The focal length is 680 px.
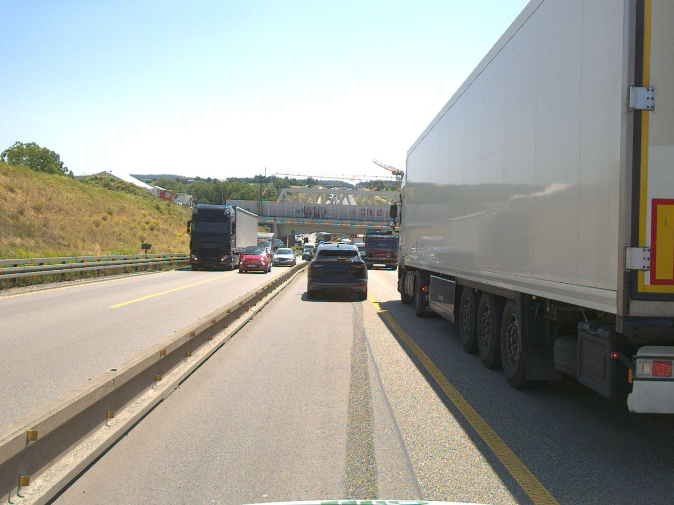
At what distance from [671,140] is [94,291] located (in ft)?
66.1

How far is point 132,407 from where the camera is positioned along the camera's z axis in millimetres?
5804

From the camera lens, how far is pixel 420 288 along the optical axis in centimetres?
1575

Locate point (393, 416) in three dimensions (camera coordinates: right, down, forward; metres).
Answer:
(0.51, 1.42, 6.19)

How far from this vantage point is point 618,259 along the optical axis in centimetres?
484

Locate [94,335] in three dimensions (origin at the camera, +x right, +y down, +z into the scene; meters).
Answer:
(-4.11, 1.34, 11.56)

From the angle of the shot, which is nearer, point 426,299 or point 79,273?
point 426,299

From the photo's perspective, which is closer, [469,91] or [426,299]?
[469,91]

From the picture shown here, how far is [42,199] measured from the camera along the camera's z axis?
45.0 meters

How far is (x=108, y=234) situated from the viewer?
48.4m

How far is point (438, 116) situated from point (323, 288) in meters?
7.61

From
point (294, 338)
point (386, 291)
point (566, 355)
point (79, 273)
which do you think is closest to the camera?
point (566, 355)

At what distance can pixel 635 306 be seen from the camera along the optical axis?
4669 mm

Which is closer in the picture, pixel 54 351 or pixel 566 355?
pixel 566 355

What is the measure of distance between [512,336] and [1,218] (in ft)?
105

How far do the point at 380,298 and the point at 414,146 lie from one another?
593 cm

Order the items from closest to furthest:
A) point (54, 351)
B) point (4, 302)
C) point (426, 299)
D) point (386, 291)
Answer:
point (54, 351)
point (426, 299)
point (4, 302)
point (386, 291)

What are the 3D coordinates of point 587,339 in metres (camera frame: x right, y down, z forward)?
(2.47, 0.82, 6.71)

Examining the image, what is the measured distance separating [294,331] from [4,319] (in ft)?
19.6

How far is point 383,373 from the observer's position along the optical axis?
27.9 ft

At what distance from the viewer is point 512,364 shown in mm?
8126

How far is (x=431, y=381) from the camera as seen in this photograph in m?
7.94

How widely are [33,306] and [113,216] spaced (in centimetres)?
4317
